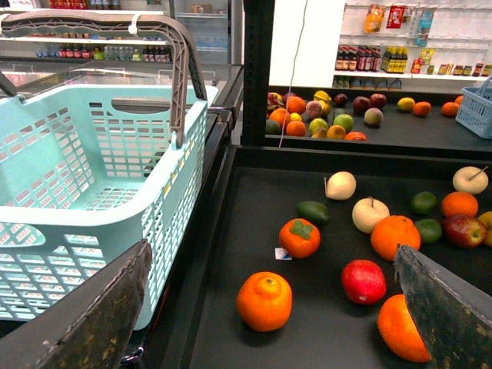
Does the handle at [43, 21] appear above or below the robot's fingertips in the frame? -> In the frame, the handle at [43, 21] is above the robot's fingertips.
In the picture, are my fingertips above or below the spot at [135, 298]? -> The fingertips appear above the spot at [135, 298] in the picture.
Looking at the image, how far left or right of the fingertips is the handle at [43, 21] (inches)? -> My estimate is 8.3 in to the left.
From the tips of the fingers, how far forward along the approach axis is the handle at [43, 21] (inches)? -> That'd be 10.6 in.
